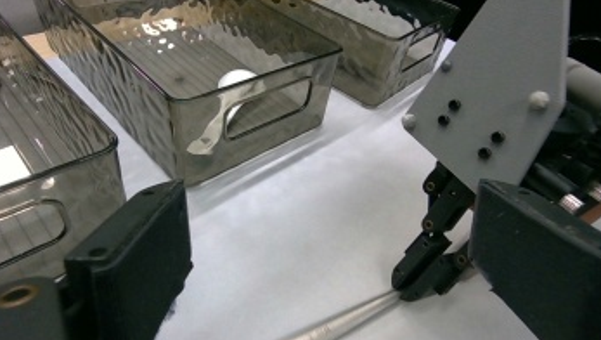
1. Determine whether point [6, 56] or the metal utensil handle seen at [333, 330] is closer to the camera.
I'd say the metal utensil handle seen at [333, 330].
2. Quick sanity check: point [366, 325] more than 300 mm out from the camera?
No
3. How far away from the viewer does point [324, 337] sit, in mm?
Depth: 209 mm.
4. Depth-wise, which is further back, point [347, 144] or point [241, 99]?
Looks like point [347, 144].
5. What distance separates point [380, 172] from point [6, 56], in mm?
The distance is about 330 mm.
6. Depth of point [380, 172] from the viewer, in mm?
Looks like 318 mm.
7. Estimate how far from the lens point [371, 129] is. In mm, please.
Approximately 361 mm.
8. Distance between point [324, 337] and the metal utensil handle seen at [333, 330] please
In mm, please.
They're about 7 mm apart.
